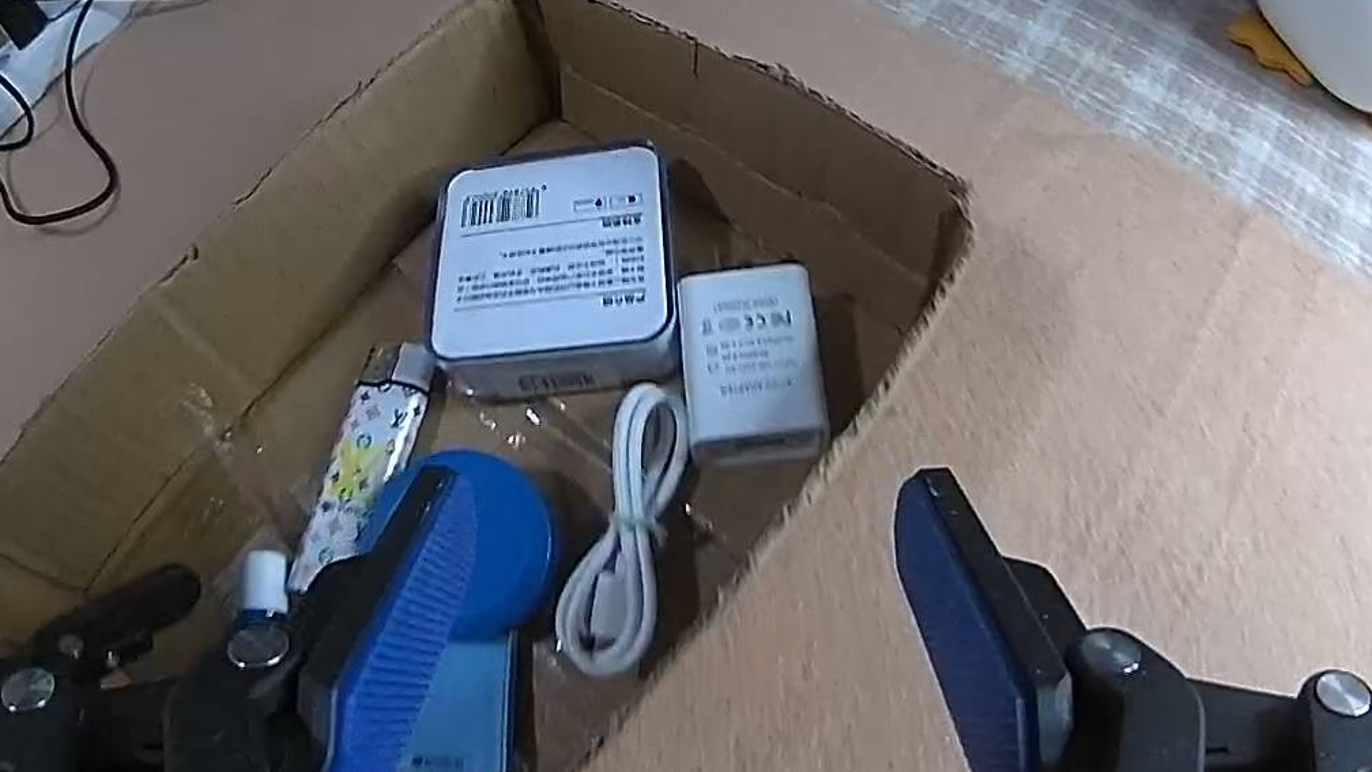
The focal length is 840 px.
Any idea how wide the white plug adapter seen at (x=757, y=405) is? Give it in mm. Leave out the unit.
34
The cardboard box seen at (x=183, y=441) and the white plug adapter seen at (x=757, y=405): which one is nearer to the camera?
white plug adapter
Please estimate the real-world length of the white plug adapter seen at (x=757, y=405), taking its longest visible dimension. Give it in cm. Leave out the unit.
5.0
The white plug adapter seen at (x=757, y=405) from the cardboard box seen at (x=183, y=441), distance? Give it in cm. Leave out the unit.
18.3
